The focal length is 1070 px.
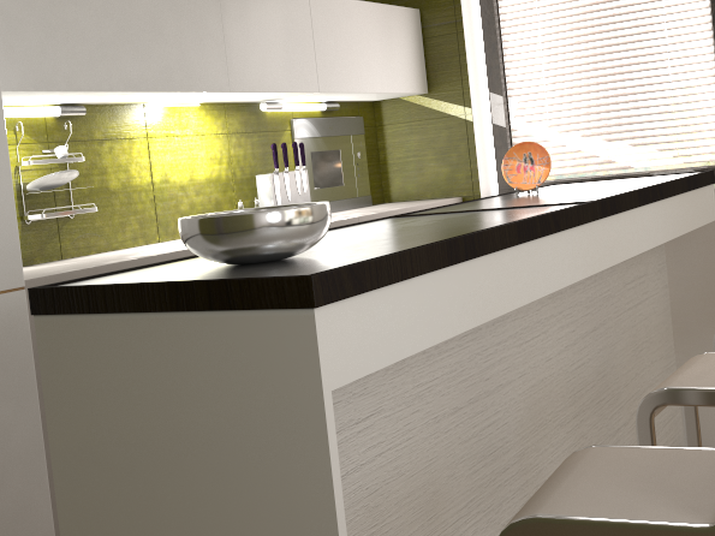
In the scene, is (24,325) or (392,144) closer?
(24,325)

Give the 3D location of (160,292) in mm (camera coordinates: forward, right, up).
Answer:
(1882, -350, -44)

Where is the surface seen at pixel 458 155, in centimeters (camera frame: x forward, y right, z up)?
(545, 51, 57)

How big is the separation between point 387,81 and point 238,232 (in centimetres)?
322

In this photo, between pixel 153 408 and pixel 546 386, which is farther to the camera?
pixel 546 386

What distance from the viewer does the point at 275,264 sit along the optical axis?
6.70ft

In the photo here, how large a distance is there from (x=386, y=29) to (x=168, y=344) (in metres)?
3.50

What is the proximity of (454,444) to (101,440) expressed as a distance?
0.95 metres

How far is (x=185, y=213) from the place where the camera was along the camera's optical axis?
14.0ft

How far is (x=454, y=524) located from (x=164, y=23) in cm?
205

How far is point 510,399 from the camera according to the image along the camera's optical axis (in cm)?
292

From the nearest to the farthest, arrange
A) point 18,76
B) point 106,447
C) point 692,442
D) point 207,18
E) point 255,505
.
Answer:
1. point 255,505
2. point 106,447
3. point 692,442
4. point 18,76
5. point 207,18

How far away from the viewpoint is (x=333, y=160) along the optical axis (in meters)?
5.25

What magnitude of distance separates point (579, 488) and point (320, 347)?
0.48m

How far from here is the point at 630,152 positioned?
17.1ft

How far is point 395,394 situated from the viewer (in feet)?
7.79

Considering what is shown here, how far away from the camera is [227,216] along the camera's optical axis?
201 cm

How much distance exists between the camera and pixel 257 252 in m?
2.05

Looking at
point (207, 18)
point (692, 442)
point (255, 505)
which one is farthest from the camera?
point (207, 18)

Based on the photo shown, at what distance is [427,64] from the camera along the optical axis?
5463 millimetres

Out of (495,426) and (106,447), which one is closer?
(106,447)

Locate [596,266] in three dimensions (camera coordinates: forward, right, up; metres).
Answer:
(2.96, 0.65, 0.01)

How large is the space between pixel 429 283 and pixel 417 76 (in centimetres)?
344
